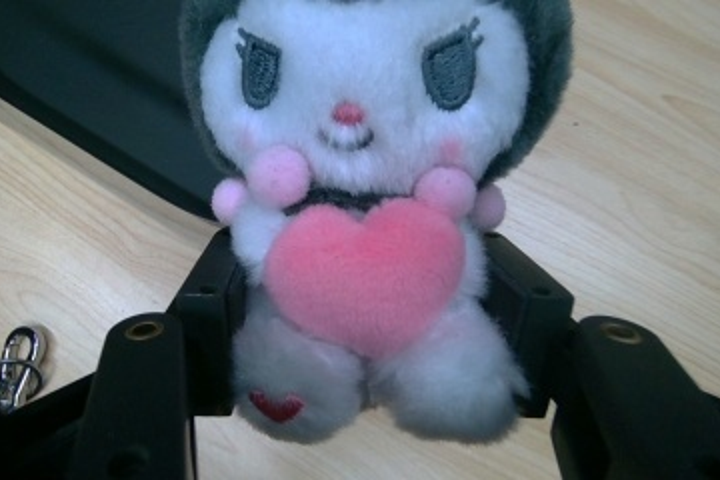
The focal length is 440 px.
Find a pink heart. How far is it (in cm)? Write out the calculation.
Location: (363, 277)
Edge pixels: (280, 234), (448, 301)
Span in the image = sqrt((448 - 280)**2 + (301 - 234)**2) = 181 px
Physical span ~ 2.5 cm
Depth = focal length * physical span / span in the image = 440 * 2.5 / 181 = 6.1 cm
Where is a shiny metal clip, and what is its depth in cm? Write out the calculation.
Location: (19, 379)
Edge pixels: (2, 356), (41, 385)
Span in the image = sqrt((41 - 2)**2 + (385 - 356)**2) = 49 px
Physical span ~ 2.5 cm
Depth = focal length * physical span / span in the image = 440 * 2.5 / 49 = 22.4 cm
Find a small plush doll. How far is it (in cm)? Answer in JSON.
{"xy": [375, 105], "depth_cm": 6.0}
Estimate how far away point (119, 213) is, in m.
0.252
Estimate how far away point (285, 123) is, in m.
0.063
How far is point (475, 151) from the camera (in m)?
0.061
